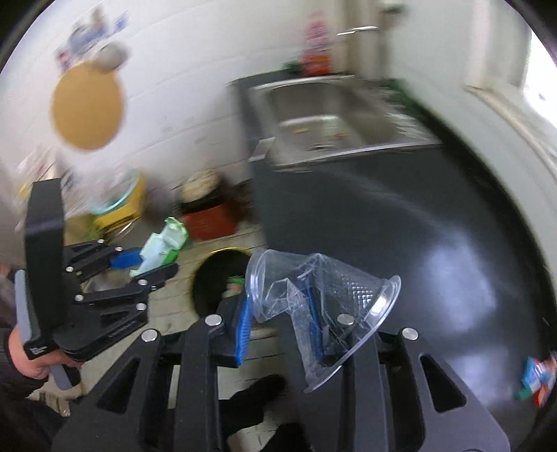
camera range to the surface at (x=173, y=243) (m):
0.203
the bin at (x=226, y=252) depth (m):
0.622
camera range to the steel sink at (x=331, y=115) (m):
0.715
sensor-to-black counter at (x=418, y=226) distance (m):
0.286
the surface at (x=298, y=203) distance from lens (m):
0.333
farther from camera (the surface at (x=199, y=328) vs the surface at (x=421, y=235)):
surface at (x=421, y=235)
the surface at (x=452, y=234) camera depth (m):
0.269
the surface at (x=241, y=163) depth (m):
1.152
